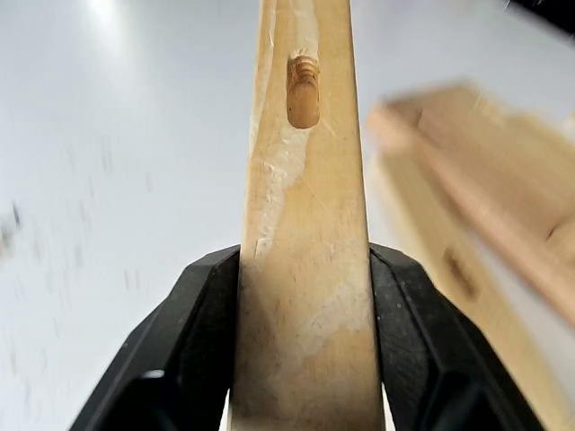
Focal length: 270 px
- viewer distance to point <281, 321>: 7.5 centimeters
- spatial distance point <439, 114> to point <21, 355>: 33.1 centimeters
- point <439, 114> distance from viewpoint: 24.6 centimeters
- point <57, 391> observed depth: 12.3 centimeters
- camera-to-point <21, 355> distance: 12.9 centimeters
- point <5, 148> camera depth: 19.7 centimeters
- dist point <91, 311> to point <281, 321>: 12.8 centimeters
